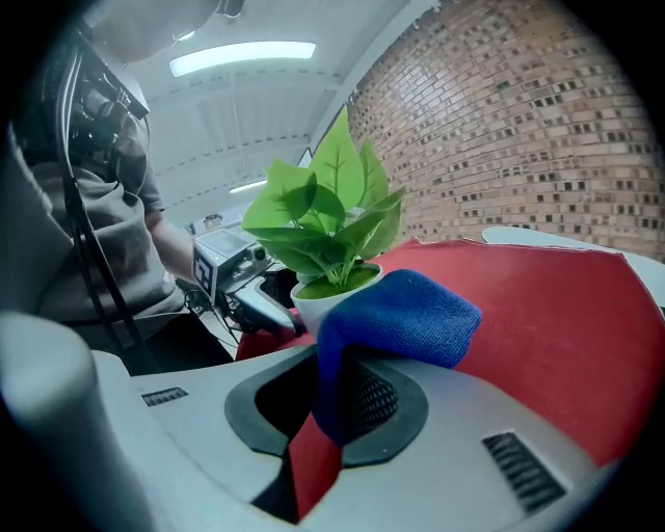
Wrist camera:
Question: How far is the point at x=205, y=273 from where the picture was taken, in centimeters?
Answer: 19.3 cm

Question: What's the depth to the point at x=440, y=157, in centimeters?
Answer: 107.4 cm

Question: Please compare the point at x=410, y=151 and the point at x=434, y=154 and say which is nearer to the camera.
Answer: The point at x=434, y=154

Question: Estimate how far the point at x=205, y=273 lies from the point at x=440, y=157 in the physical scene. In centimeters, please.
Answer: 179.1 cm

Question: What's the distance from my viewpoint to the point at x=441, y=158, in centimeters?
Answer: 107.0 cm

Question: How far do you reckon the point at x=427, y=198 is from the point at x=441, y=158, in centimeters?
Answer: 42.3 cm

